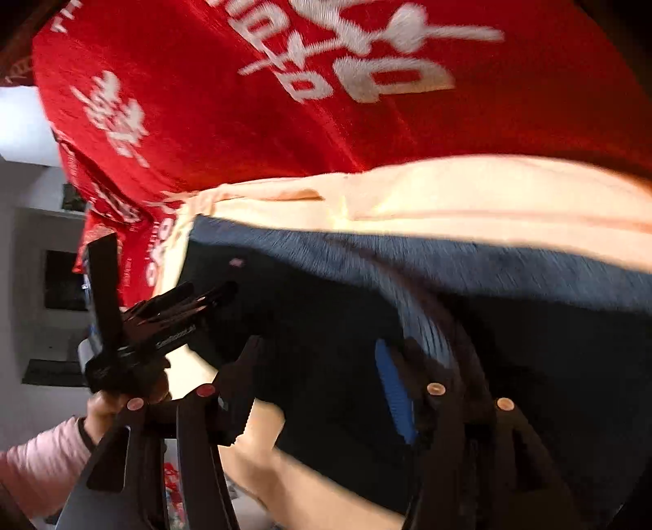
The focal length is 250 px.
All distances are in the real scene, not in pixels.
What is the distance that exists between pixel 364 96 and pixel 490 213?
12.6 cm

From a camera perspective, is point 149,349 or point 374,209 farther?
point 374,209

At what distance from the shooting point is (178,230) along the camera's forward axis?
0.509 m

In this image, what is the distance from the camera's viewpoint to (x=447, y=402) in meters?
0.067

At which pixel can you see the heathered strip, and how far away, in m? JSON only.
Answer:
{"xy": [448, 261], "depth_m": 0.160}

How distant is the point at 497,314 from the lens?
129 mm

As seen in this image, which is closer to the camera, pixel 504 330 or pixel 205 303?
pixel 504 330

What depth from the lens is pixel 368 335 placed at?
0.175 metres

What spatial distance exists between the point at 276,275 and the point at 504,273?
0.196 meters

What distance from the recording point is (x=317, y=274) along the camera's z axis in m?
0.217

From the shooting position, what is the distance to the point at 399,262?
0.601 ft

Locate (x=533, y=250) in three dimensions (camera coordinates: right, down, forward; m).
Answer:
(0.137, -0.017, 0.120)

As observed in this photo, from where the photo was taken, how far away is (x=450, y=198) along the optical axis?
168mm

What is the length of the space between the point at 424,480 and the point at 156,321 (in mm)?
182

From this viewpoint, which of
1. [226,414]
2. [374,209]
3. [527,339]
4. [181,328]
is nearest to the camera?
[226,414]

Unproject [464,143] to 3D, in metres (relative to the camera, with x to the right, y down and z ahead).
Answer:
(0.111, -0.104, 0.153)

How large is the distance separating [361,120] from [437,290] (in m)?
0.147

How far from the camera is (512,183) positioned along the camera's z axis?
0.134m
